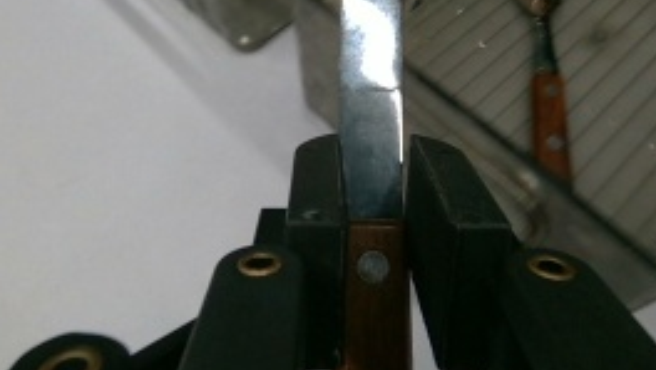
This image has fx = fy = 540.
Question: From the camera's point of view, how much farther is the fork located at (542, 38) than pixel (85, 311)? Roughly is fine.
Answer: 4 centimeters

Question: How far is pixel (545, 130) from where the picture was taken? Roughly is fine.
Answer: 22 centimeters

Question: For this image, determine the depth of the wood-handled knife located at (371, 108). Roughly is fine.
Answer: 10 centimeters

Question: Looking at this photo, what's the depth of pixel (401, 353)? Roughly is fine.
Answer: 8 centimeters

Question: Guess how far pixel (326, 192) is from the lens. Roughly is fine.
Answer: 8 centimeters

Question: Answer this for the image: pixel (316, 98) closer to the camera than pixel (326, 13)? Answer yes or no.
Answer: no

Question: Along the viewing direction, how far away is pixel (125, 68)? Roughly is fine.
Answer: 26 centimeters

